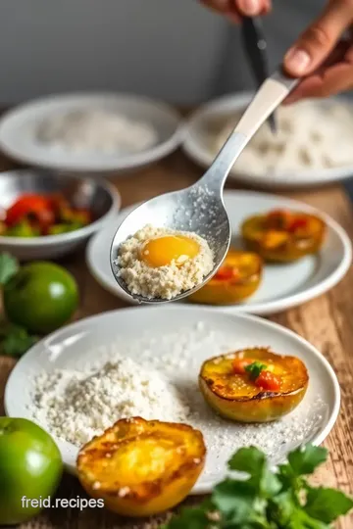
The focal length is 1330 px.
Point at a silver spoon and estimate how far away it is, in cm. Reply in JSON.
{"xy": [204, 193], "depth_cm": 89.9}
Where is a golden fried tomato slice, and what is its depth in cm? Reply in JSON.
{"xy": [142, 465], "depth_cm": 75.8}
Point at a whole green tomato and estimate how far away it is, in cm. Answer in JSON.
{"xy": [40, 297], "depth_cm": 93.9}
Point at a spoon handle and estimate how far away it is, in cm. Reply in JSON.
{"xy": [248, 126], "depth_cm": 91.3}
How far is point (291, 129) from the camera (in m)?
1.215
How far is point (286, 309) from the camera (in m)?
0.982
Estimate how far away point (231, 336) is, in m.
0.923
